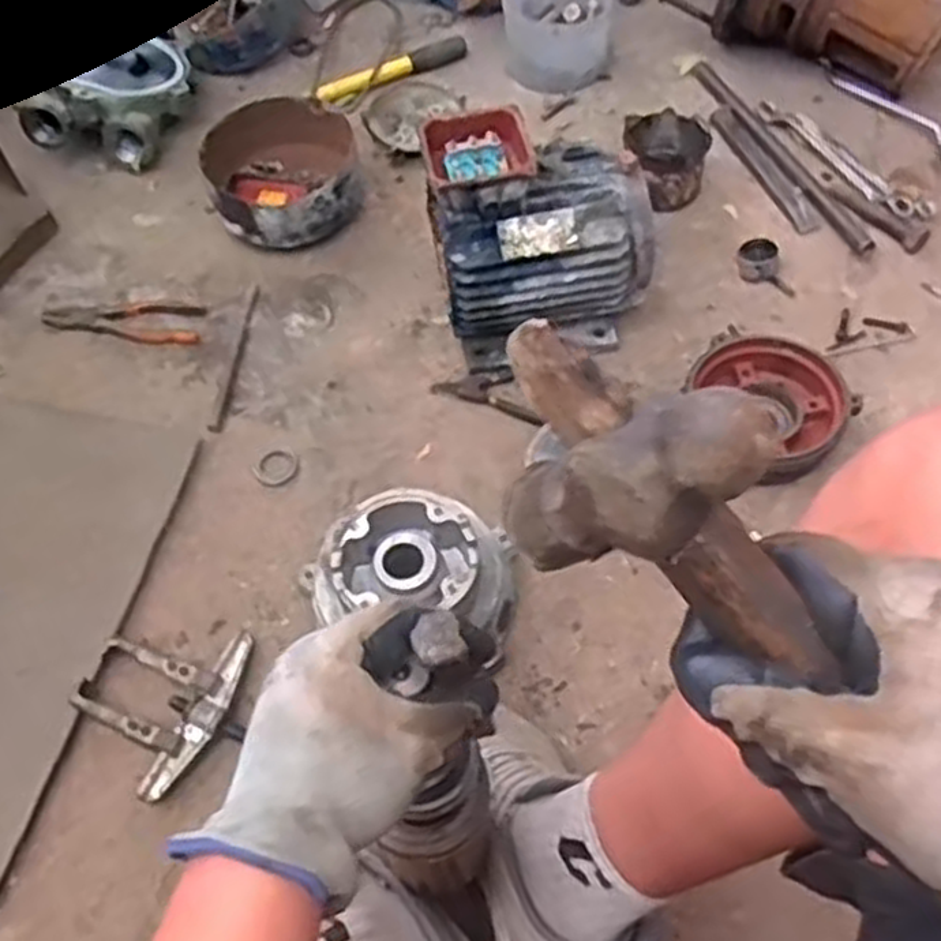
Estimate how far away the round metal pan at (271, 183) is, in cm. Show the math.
Edge pixels: (201, 171), (362, 171)
Real size ~ 19.9 cm
Size in pixels = 362 - 201 = 161 px
Focal length ~ 980 px
Depth = focal length * real size / size in pixels = 980 * 19.9 / 161 = 121.1 cm
